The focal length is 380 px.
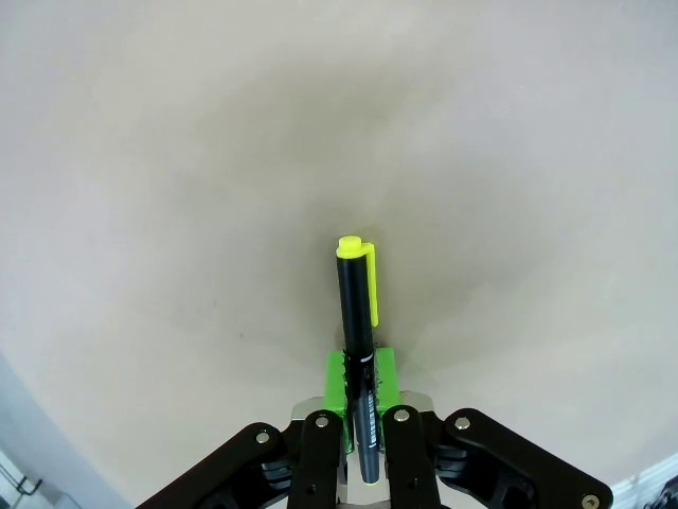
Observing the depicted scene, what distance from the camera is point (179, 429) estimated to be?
196mm

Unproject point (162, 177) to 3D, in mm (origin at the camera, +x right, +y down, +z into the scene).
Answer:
(-69, -32, 139)

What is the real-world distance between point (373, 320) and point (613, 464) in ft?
0.706

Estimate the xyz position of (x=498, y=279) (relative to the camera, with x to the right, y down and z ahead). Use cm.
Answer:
(6.4, 0.9, 14.3)

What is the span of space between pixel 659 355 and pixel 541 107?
5.99 inches

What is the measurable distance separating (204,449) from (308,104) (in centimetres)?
19.7

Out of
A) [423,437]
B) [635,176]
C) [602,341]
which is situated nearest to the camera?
[423,437]

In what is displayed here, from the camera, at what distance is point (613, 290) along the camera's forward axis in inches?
5.48

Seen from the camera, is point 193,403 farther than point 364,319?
Yes

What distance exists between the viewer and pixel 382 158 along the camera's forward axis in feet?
0.425

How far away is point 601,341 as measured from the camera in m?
0.150

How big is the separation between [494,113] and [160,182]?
0.129 m

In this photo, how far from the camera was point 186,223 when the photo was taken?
0.478ft

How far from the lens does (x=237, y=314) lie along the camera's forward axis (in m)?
0.160

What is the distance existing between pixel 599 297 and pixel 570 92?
0.088 meters

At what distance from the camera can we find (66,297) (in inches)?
6.65

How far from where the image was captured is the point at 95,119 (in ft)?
0.432

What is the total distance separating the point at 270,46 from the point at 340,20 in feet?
0.084

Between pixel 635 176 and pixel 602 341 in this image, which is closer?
pixel 635 176

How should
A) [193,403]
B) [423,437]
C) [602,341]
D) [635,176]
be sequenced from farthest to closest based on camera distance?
1. [193,403]
2. [602,341]
3. [635,176]
4. [423,437]

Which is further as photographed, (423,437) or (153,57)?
(153,57)

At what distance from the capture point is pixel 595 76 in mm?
108

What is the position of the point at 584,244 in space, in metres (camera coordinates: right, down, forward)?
(0.100, -0.005, 0.133)
